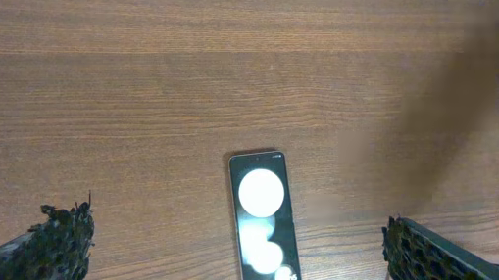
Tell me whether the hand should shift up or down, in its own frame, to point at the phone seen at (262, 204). Go down.
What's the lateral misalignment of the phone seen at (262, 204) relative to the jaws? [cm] 2.1 centimeters right.
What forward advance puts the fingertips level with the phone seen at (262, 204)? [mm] 229 millimeters more.
